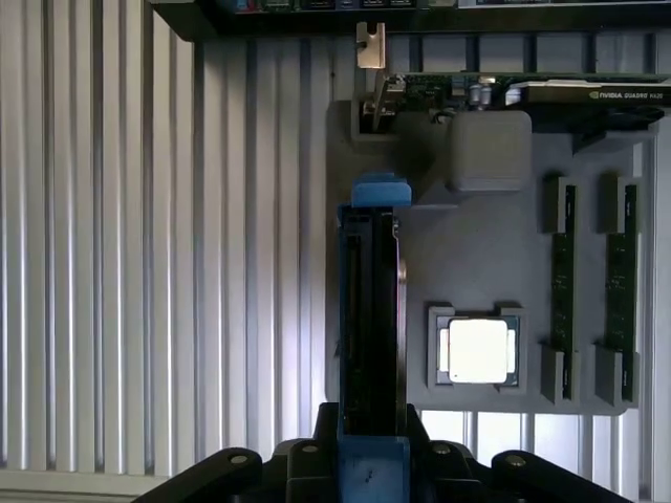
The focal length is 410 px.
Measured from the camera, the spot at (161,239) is 30.0 cm away.
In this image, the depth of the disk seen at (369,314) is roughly 12.1 cm.
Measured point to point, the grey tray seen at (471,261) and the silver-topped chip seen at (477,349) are 5.7 cm apart.
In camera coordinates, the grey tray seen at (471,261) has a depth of 27.4 cm.
